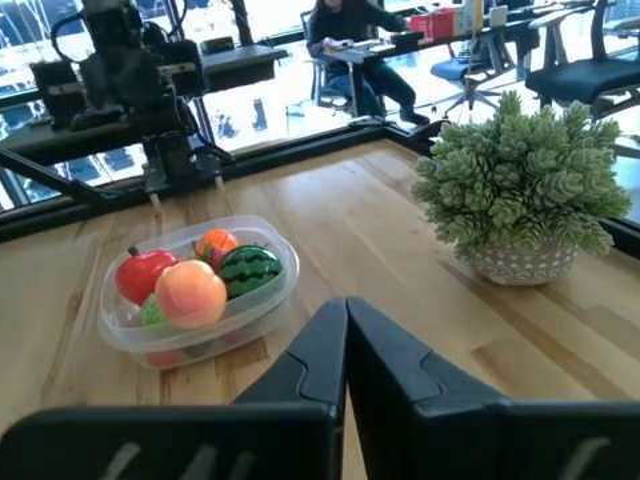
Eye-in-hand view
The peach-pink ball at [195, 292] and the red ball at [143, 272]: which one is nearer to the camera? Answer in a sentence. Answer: Looking at the peach-pink ball at [195, 292] and the red ball at [143, 272], what sits nearer the lens is the peach-pink ball.
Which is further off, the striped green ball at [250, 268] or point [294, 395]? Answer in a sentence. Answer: As for the striped green ball at [250, 268] and point [294, 395], the farther away is the striped green ball at [250, 268].
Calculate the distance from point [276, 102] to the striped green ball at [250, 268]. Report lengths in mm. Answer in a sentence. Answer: In the real scene, point [276, 102] and the striped green ball at [250, 268] are separated by 3140 millimetres, point to point.
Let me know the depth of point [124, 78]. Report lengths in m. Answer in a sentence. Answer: The depth of point [124, 78] is 0.481 metres.
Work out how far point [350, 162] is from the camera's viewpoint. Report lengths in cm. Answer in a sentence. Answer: The estimated depth of point [350, 162] from the camera is 70.9 centimetres.
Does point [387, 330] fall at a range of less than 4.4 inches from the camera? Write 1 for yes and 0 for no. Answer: 1
